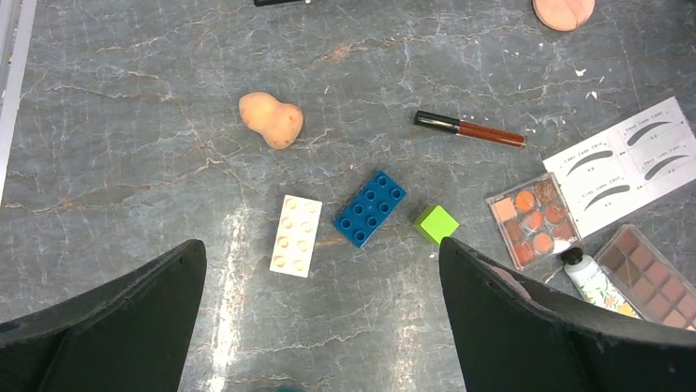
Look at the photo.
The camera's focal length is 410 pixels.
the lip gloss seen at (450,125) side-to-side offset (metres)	right: 0.113
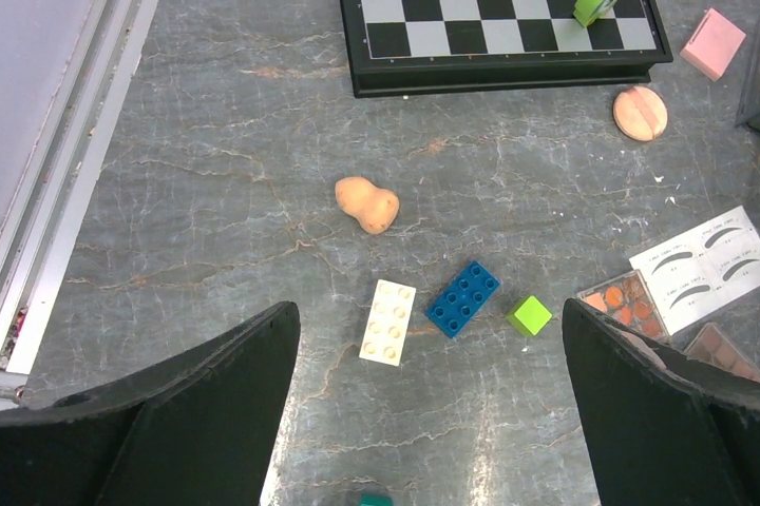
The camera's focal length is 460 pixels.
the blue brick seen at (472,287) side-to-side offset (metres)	right: 0.035
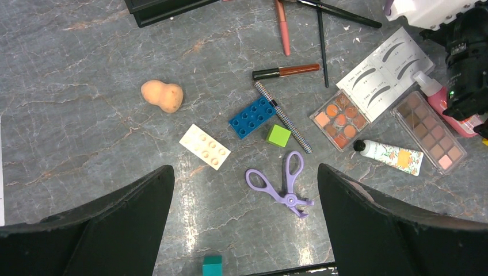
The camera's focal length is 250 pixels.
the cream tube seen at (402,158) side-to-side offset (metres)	right: 0.234
